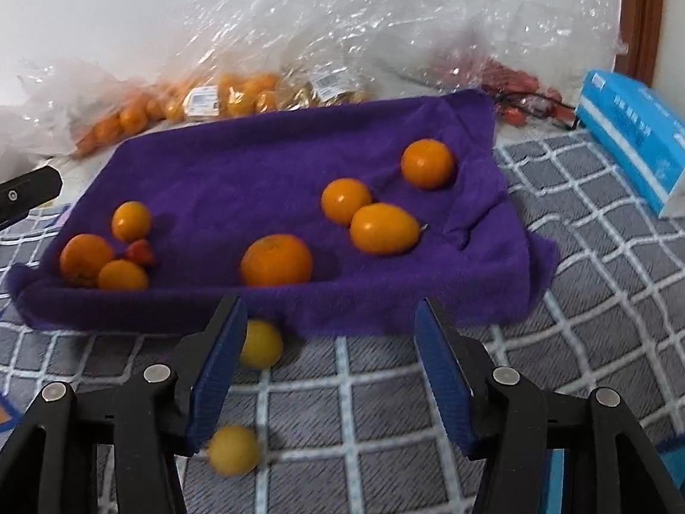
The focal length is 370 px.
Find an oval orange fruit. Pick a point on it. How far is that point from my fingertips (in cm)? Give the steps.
Where the fingertips would meet: at (332, 311), depth ≈ 12.9 cm
Oval orange fruit: at (384, 228), depth ≈ 21.4 cm
Forward = object depth - fingertip depth = 21.4 - 12.9 = 8.5 cm
Right of the fingertips ≈ 3.1 cm
Down from the fingertips ≈ -2.6 cm
Straight-line distance = sqrt(forward^2 + right^2 + down^2) = sqrt(8.5^2 + 3.1^2 + (-2.6)^2) = 9.4 cm
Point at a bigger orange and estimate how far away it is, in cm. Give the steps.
Location: (275, 261)
Edges: (240, 260), (313, 260)
Size in the image = 313 - 240 = 73 px
Real size ≈ 4.1 cm
Distance from the camera = focal length * real size / size in the image = 370 * 4.1 / 73 = 20.8 cm
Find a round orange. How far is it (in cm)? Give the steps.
Location: (427, 162)
Edges: (400, 164), (455, 164)
Size in the image = 455 - 400 = 55 px
Real size ≈ 4.1 cm
Distance from the camera = focal length * real size / size in the image = 370 * 4.1 / 55 = 27.6 cm
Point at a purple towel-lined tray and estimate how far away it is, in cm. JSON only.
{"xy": [216, 187], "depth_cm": 30.8}
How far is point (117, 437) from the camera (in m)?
0.051
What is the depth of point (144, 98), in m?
0.454
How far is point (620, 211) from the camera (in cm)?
21.2
